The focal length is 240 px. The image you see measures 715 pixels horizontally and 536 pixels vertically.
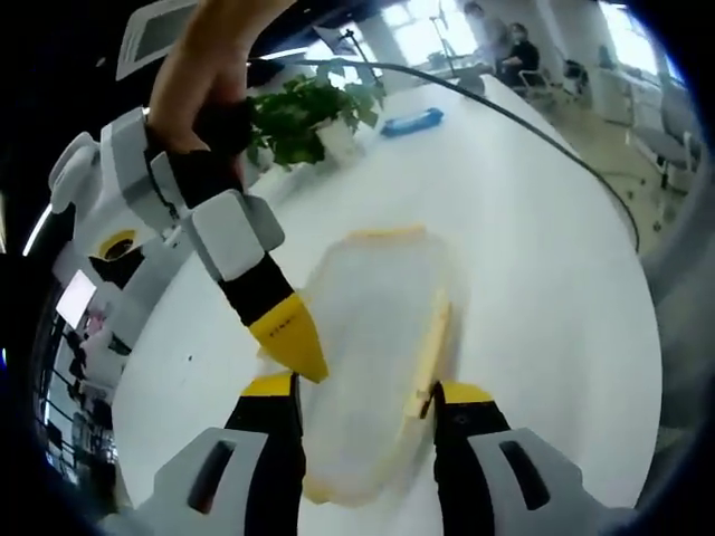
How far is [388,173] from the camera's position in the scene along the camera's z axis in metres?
0.420

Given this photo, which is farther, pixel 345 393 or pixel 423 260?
pixel 423 260

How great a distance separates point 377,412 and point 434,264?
15.1 cm

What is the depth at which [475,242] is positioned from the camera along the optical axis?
22.7cm

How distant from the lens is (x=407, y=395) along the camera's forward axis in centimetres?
16.0

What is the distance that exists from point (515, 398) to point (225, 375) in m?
0.325

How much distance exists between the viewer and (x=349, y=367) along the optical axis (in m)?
0.198

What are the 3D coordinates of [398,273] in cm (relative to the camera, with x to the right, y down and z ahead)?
(3.6, 0.3, 24.8)

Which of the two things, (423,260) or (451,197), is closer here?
(423,260)

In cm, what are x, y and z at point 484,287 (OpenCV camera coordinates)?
(10.6, 1.5, 19.1)

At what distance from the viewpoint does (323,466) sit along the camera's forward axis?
0.141 meters

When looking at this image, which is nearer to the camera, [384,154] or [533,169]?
[533,169]

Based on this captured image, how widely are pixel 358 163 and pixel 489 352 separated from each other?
507mm

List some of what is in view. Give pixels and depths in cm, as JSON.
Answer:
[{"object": "table", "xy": [536, 223], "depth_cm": 20.3}, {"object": "plant", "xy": [304, 117], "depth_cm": 43.9}, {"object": "container", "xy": [373, 357], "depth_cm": 19.5}]

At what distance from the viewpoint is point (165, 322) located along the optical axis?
0.498 m

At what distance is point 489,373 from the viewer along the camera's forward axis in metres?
0.143

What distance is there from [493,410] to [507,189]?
0.925 ft

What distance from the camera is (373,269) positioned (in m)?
0.267
